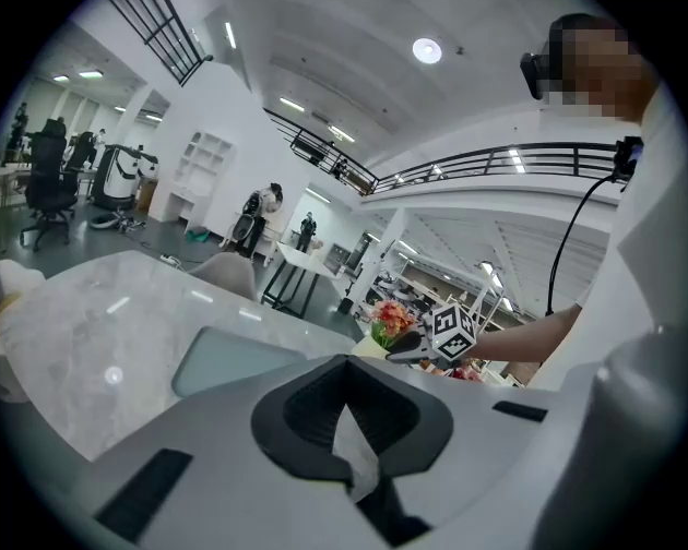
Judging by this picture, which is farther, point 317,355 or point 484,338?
point 317,355

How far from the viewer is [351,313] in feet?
10.967

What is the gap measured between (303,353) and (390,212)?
3.843 metres

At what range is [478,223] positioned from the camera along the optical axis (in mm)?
2046

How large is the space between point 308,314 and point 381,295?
4.077ft

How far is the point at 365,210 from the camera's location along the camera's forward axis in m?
4.586

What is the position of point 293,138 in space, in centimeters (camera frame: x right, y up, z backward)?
(-150.6, 407.0, -394.9)

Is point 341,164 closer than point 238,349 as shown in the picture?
No

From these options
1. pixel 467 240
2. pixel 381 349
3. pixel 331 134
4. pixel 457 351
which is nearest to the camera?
pixel 457 351

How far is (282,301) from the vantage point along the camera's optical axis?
7.035 feet

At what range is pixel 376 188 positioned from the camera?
15.787 feet

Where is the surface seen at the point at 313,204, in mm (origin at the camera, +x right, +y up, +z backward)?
(-911, 2142, -4742)

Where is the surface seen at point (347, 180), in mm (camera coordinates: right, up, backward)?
(118, 2932, -4703)

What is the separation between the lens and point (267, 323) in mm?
594

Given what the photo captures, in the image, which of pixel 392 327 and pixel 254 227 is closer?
pixel 392 327

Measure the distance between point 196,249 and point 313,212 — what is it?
11.184ft

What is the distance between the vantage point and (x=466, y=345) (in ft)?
0.829

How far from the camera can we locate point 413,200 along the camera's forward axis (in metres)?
2.825

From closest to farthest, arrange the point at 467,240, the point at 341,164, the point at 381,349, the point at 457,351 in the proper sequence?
1. the point at 457,351
2. the point at 381,349
3. the point at 467,240
4. the point at 341,164

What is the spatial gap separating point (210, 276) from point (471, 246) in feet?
14.029

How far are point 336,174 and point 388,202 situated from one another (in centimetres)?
200.6

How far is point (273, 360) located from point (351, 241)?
5.255 m

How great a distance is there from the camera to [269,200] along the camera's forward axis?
8.170 feet
